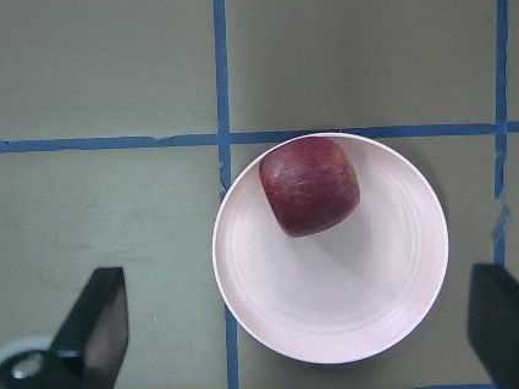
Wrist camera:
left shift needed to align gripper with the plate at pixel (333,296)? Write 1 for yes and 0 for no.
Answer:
0
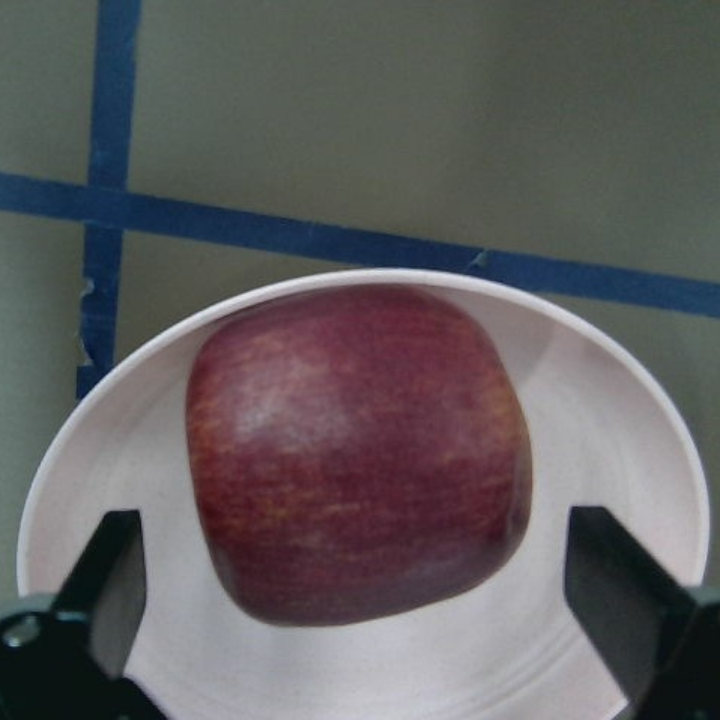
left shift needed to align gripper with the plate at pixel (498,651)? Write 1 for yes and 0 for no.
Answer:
0
